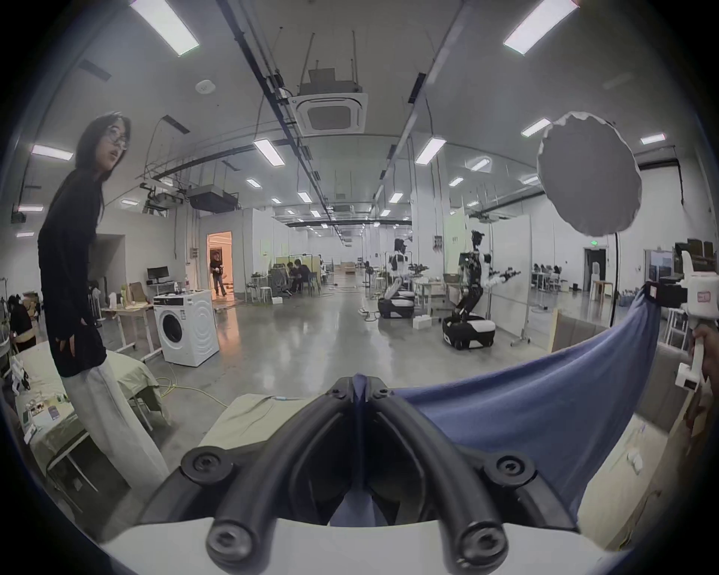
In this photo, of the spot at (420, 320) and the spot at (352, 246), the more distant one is the spot at (352, 246).
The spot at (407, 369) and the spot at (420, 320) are 5 feet apart.
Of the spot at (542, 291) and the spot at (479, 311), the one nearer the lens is the spot at (479, 311).
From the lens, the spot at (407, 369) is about 7 feet away.
